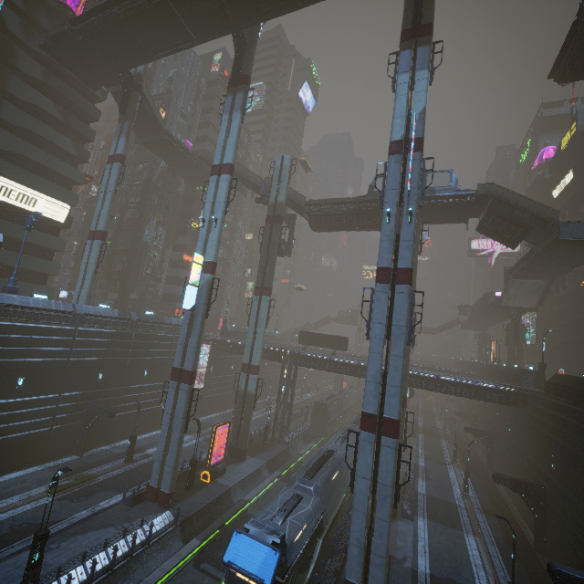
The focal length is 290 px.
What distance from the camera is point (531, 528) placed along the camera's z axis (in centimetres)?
2647

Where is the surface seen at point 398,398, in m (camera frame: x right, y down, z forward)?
(6.19, 6.19, 17.02)

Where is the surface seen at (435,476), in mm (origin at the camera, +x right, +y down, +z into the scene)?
(17134, 22030, 34812)

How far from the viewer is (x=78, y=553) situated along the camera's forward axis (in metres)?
16.9

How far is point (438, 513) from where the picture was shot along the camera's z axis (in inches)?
1056

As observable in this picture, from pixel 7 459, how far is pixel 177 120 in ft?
163

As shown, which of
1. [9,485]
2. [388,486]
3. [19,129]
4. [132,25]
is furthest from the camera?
[19,129]

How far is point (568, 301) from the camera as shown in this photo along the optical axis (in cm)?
4809

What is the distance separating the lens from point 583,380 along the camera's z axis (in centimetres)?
2153

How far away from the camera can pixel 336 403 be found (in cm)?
4981

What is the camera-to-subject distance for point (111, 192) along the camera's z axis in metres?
32.0

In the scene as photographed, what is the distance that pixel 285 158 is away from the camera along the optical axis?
121ft

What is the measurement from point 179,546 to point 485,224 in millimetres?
36917

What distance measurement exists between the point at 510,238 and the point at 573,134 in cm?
3944

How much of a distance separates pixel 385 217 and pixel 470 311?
61.7 metres

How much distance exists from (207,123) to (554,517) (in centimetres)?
6922

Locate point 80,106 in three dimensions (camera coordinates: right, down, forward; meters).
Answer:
(-26.43, -23.23, 36.53)

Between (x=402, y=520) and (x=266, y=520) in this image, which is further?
(x=402, y=520)

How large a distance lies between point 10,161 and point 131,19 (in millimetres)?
19865

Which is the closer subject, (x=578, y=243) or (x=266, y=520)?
(x=266, y=520)

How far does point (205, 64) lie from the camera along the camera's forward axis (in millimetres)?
58156

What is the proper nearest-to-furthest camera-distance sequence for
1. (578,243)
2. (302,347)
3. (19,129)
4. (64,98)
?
(578,243) → (19,129) → (64,98) → (302,347)
